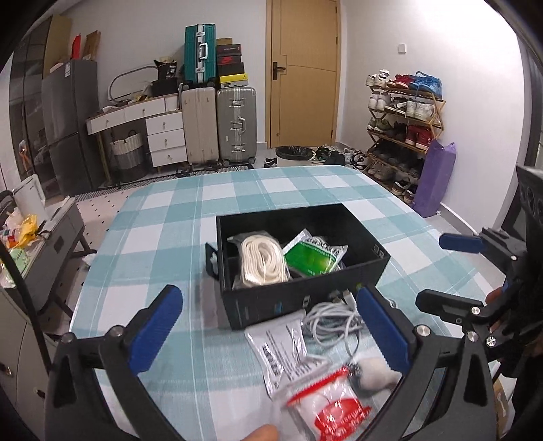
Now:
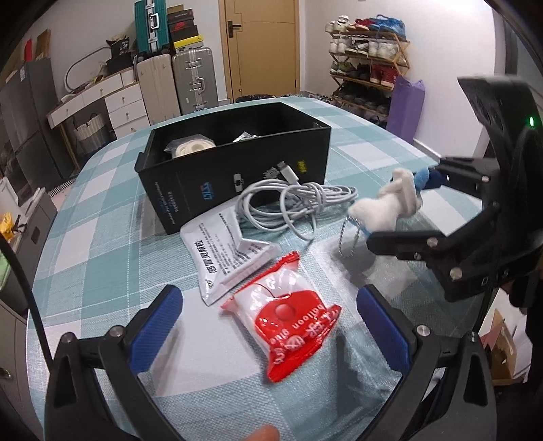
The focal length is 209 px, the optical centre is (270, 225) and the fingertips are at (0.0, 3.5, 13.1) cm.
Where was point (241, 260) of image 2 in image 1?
[302, 368]
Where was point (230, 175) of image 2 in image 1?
[301, 297]
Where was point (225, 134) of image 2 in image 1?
[286, 229]
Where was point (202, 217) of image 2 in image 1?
[269, 324]
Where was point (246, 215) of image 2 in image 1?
[311, 332]
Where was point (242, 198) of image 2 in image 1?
[310, 320]
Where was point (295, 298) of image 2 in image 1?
[344, 404]
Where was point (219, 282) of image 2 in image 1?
[284, 385]
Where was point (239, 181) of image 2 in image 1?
[307, 300]
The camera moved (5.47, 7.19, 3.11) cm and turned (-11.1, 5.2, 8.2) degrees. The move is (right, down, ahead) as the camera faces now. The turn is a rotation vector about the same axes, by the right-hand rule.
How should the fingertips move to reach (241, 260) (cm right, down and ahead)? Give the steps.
Match in image 1: (302, 368)
Lens distortion: too large to triangulate
Depth: about 16.2 cm
Right of the camera = (x - centre x) * depth / focal length = (241 - 270) * 16.2 / 209 = -2.2 cm
Down from the camera = (y - centre y) * depth / focal length = (260 - 225) * 16.2 / 209 = 2.7 cm
From the fingertips = (right, down, depth) - fingertips = (-2.2, 2.7, 16.2) - (0.0, 3.5, 13.1) = (-2.2, -0.8, 3.1) cm
Between the fingers? no
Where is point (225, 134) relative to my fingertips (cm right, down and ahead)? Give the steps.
Match in image 1: (286, 229)
Lens distortion: too large to triangulate
Depth: about 26.0 cm
Right of the camera: about -6.1 cm
Down from the camera: about -12.4 cm
From the fingertips = (right, down, depth) - fingertips = (-6.1, -12.4, 26.0) - (0.0, 3.5, 13.1) = (-6.1, -15.9, 12.9) cm
Between the fingers? no
